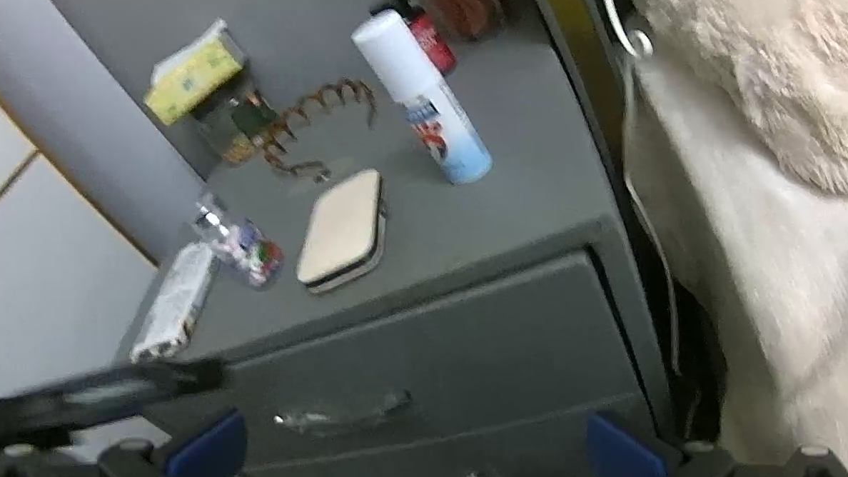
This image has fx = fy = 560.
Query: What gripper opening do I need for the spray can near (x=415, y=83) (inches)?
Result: 1.3 in
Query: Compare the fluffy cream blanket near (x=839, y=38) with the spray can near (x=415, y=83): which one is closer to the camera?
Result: the fluffy cream blanket
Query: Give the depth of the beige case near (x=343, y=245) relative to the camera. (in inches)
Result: 15.1 in
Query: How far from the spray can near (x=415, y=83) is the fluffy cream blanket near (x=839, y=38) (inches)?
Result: 10.2 in
